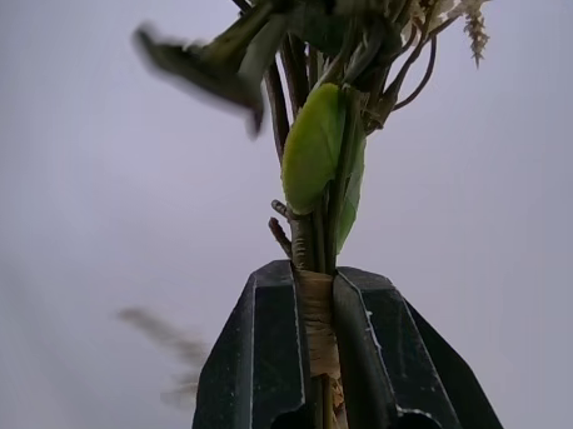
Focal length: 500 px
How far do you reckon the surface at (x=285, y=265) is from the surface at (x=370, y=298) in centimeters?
Estimated: 2.4 cm.
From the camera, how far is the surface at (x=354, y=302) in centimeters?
Roughly 8.2 cm.
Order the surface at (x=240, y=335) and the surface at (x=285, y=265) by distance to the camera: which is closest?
the surface at (x=240, y=335)
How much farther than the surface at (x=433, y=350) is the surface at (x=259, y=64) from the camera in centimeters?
by 2.4 cm
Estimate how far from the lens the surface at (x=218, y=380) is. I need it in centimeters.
Its depth is about 6.5 cm.
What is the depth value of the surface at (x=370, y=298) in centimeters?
Roughly 8.0 cm from the viewpoint.
